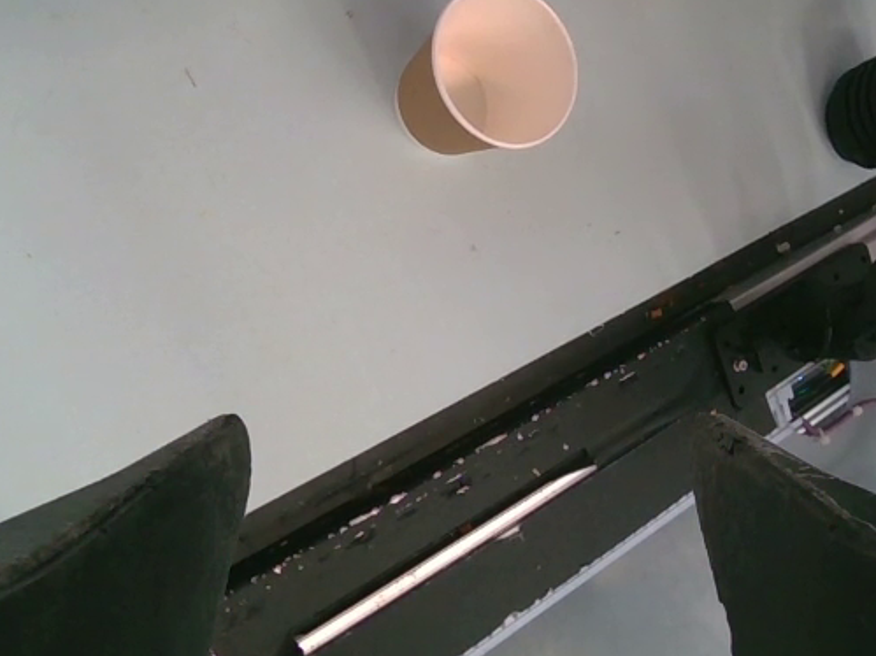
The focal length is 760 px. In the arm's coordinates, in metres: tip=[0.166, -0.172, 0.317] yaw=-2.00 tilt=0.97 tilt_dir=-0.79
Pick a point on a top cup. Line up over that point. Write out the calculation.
Top cup: pixel (485, 97)
Spot straight below the gripper: (219, 369)
Error right in the image: about 0.166 m
Error up in the image: about 0.174 m
Image right, in the arm's axes = (cos(yaw), sin(yaw)) = (cos(-2.00), sin(-2.00)) = (-0.416, -0.909)
Image up, in the arm's axes = (-sin(yaw), cos(yaw)) = (0.909, -0.416)
Move = error right * image right + error up * image up = 0.166 * (-0.416, -0.909) + 0.174 * (0.909, -0.416) = (0.089, -0.223) m
Target = tip + move = (0.166, -0.172) + (0.089, -0.223) = (0.255, -0.395) m
Length of the move = sqrt(0.089^2 + (-0.223)^2) = 0.240 m
Lined up to begin with (within 0.02 m)? 0.240 >= 0.02, so no
